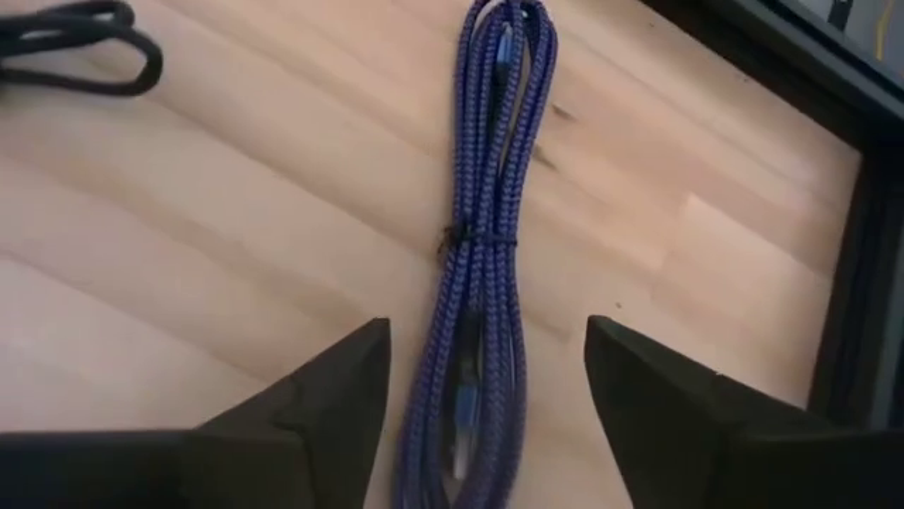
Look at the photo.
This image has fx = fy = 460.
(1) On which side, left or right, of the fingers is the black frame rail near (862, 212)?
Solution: right
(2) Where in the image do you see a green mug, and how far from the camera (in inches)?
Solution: no green mug in view
